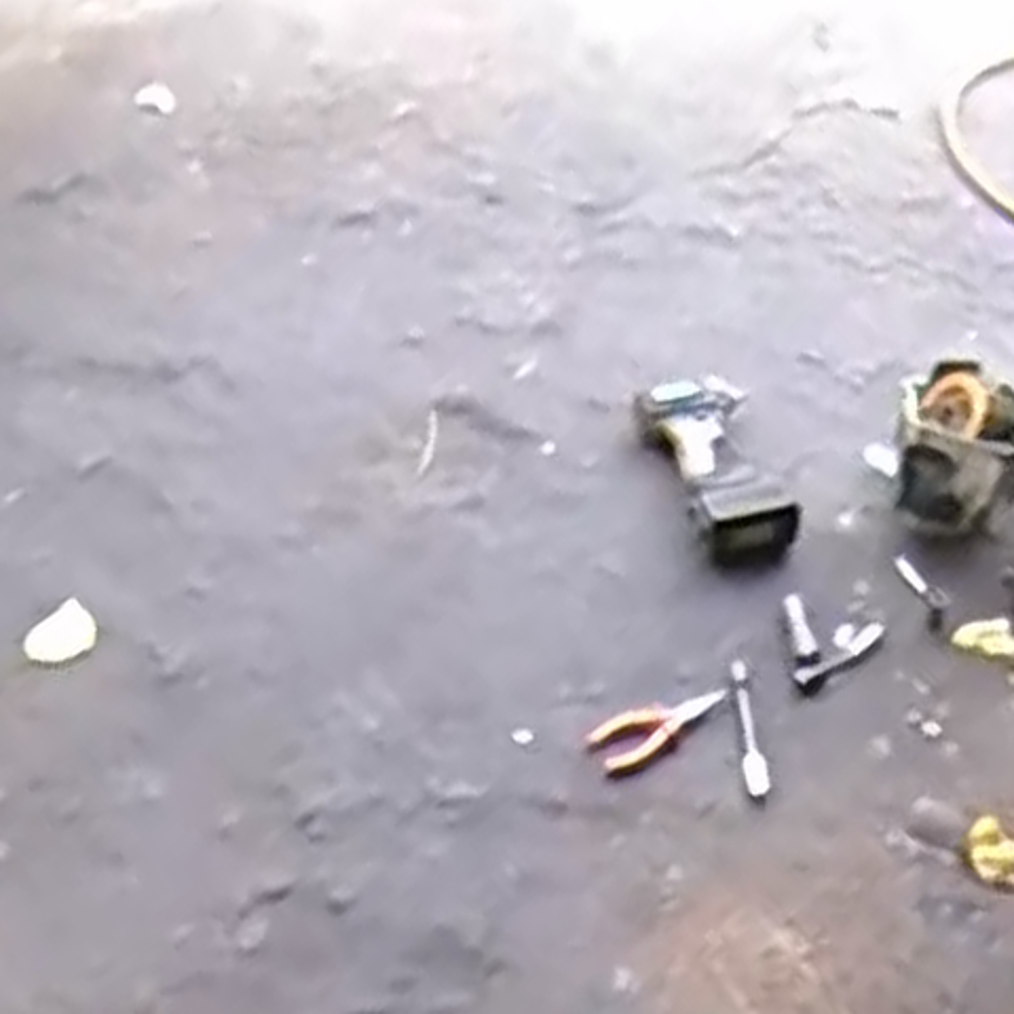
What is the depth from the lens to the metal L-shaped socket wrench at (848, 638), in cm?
178.0
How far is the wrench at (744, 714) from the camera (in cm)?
169.9
